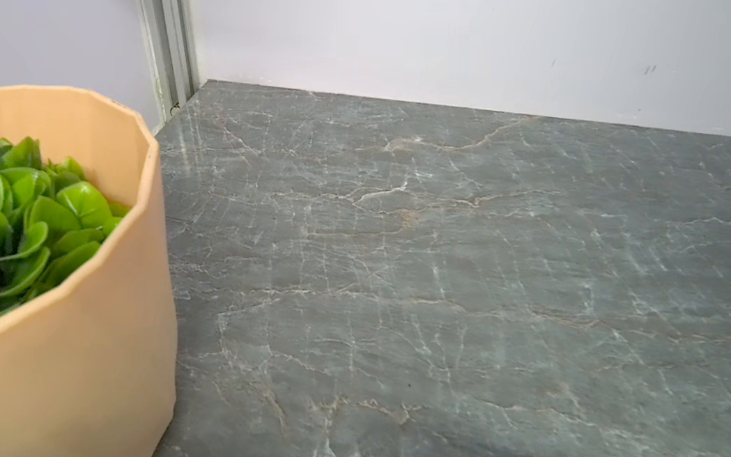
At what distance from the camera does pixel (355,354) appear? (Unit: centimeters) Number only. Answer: 24.2
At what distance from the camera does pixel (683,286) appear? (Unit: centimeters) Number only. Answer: 30.2
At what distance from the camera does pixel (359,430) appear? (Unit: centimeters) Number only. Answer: 21.3
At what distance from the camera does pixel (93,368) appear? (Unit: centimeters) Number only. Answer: 11.7
